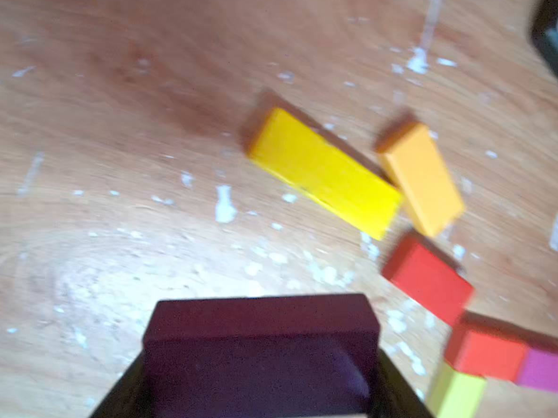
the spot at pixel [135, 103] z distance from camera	15 centimetres
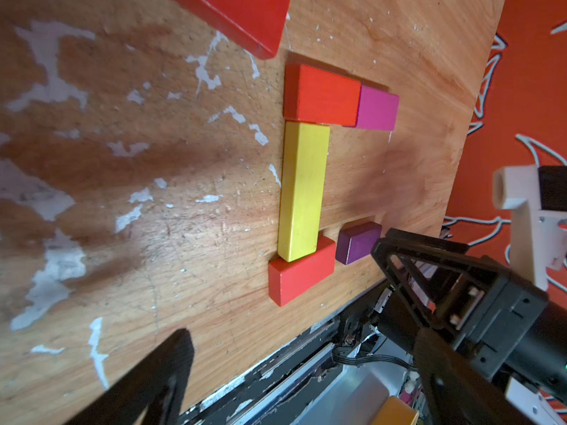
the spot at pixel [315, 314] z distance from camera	24 centimetres
